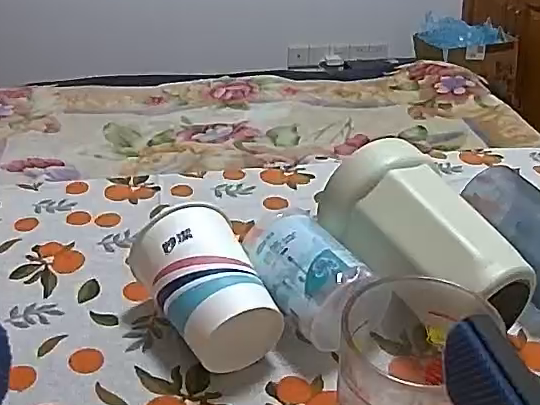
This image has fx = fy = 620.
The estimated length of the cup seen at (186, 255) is 104 millimeters.
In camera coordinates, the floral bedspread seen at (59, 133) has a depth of 1273 millimeters.
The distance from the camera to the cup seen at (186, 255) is 342 millimeters.
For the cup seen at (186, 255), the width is 56 millimeters.
